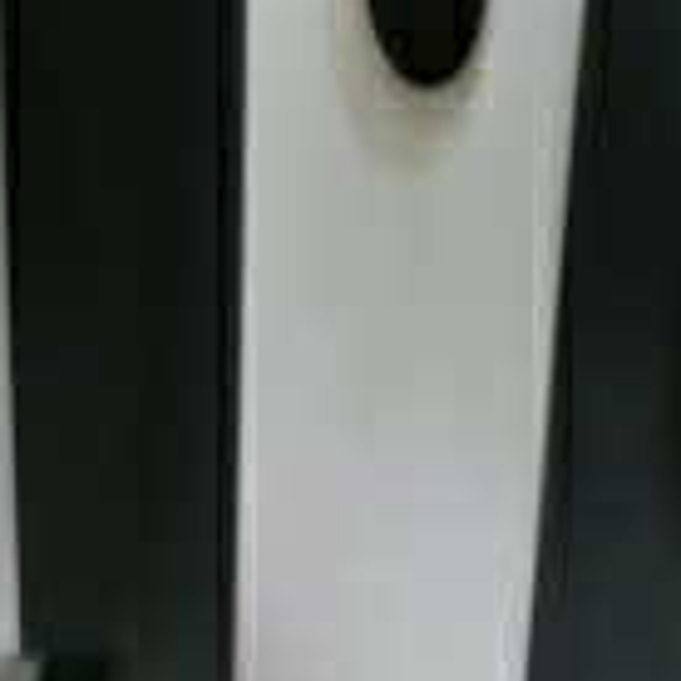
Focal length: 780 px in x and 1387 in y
i need the depth for the point at (402, 189)
(in cm) 7.3 centimeters
Could you estimate how far the point at (535, 476) is from the camera? (in cm) 7.6 centimeters
Please compute the straight-line distance between the point at (2, 46) and the point at (535, 476). (in cm) 7.6 centimeters
Farther one, the point at (2, 46) or the point at (377, 579)? the point at (2, 46)
How far away from the viewer does the point at (491, 540) sit? (in cm) 7.8 centimeters
Given 14 centimeters, is the point at (416, 293) nearer the camera than that? Yes or no? yes
please estimate depth for the point at (372, 481)
(in cm) 7.8 centimeters
How much distance lies between the point at (416, 293) and the point at (372, 481), point to point? (in cm) 1.2 centimeters
